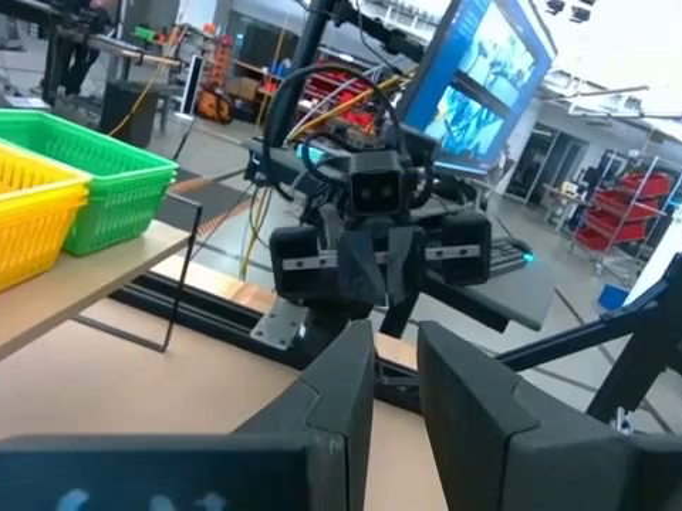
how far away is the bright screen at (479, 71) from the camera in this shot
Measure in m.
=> Estimated at 0.982 metres.
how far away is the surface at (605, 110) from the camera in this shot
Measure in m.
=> Estimated at 4.138 metres.
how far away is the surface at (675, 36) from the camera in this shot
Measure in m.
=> Estimated at 3.802 metres.
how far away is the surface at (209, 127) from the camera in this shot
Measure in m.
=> Estimated at 4.542 metres.
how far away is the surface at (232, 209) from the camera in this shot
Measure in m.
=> Estimated at 3.302 metres.
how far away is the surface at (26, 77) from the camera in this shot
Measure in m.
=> Estimated at 3.586 metres.
